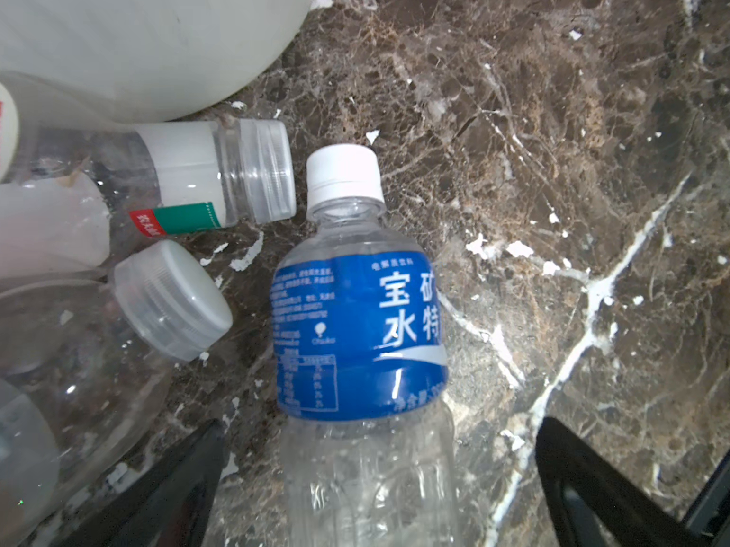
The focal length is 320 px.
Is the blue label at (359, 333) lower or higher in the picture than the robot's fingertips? Higher.
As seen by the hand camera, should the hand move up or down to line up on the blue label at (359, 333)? Up.
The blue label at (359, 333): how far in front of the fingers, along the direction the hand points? 1.4 centimeters.
